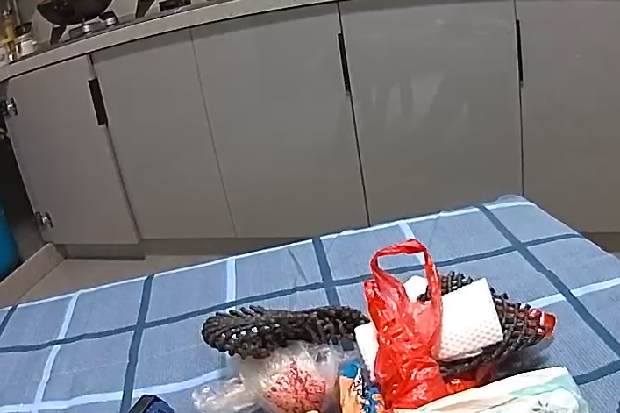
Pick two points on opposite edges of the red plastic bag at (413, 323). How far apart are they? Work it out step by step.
Actual size ≈ 4.8 cm
Endpoints: (375, 328), (440, 320)
Size in pixels = √((440 − 375)² + (328 − 320)²) = 65 px
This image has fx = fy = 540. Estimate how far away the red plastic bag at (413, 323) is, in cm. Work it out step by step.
Depth = focal length × actual size / size in pixels = 540 × 4.8 / 65 = 39.9 cm
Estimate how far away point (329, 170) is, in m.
1.455
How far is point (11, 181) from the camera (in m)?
1.710
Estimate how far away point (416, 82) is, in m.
1.293
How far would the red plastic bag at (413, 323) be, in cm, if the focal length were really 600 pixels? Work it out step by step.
Depth = focal length × actual size / size in pixels = 600 × 4.8 / 65 = 44.3 cm
